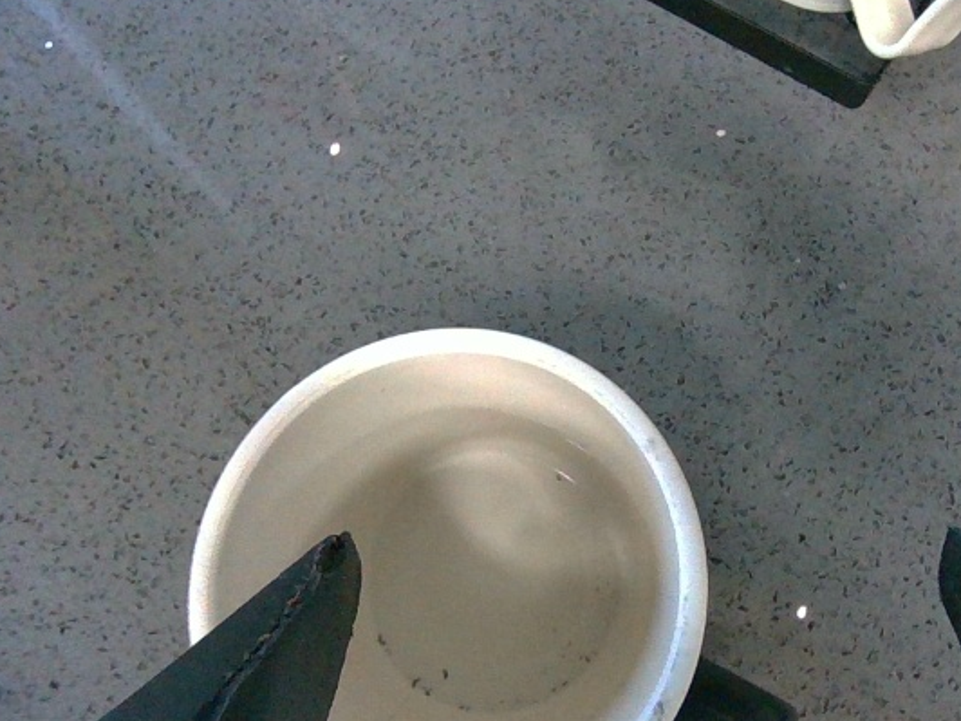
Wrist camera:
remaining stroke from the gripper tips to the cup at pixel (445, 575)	81mm
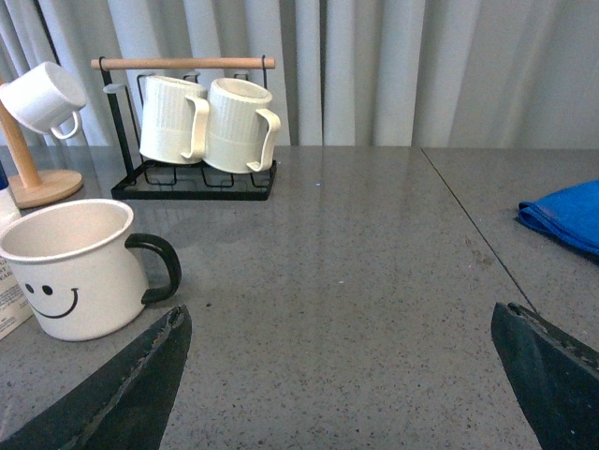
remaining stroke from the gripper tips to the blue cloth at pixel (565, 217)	285mm
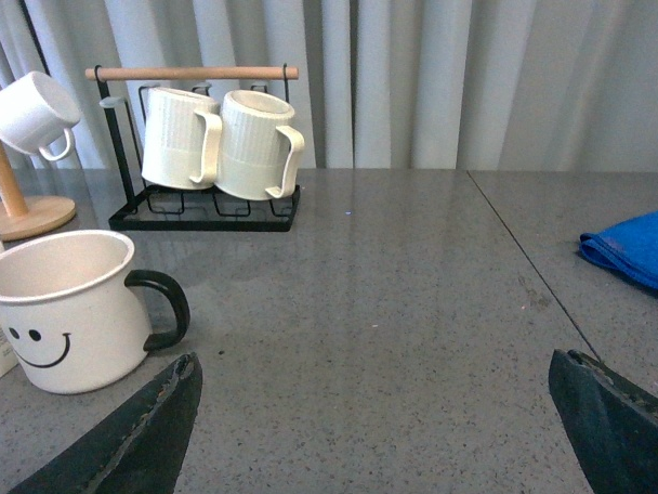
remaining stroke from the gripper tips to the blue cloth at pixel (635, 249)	286mm
